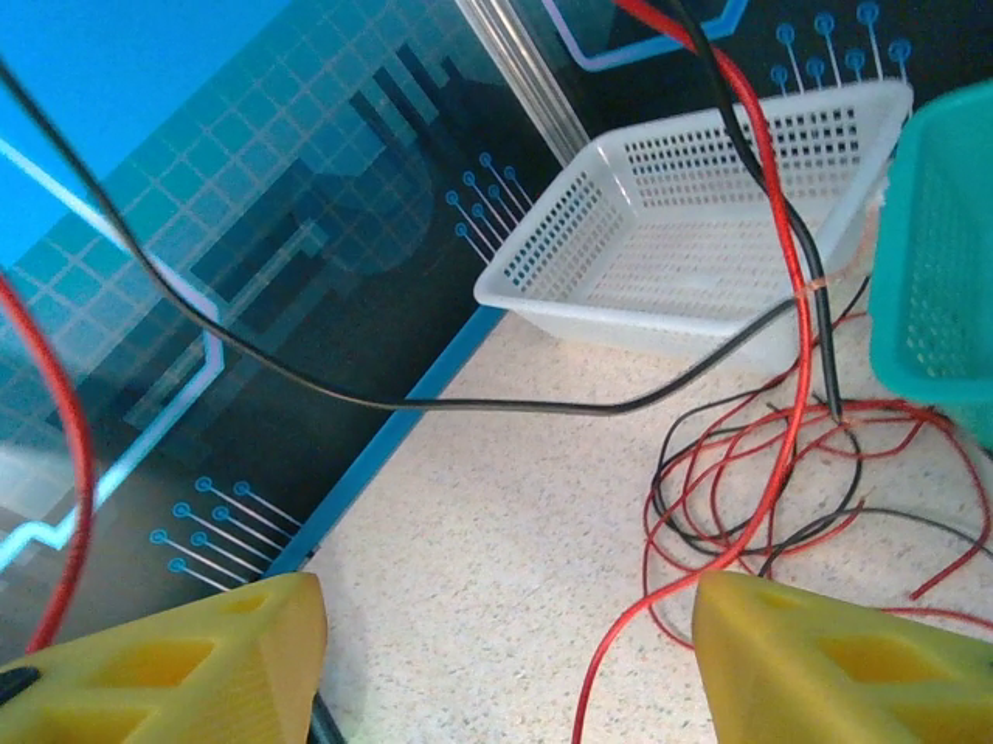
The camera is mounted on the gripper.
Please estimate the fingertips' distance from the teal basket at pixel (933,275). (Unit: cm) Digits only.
41.2
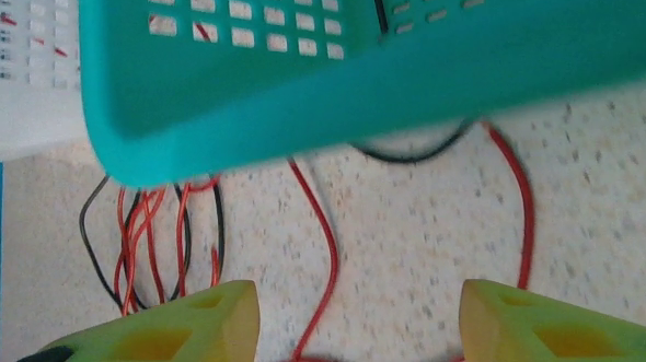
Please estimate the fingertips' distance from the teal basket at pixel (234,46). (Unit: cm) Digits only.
9.8
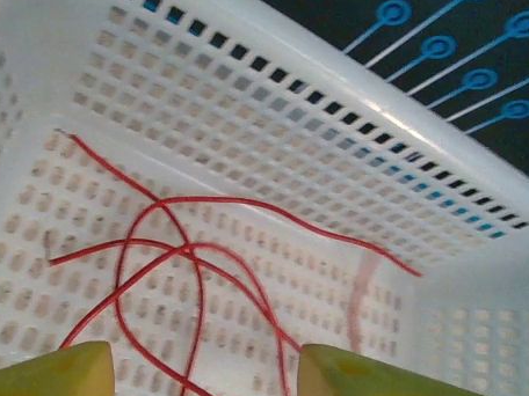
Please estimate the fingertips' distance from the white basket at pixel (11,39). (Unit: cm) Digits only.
14.9
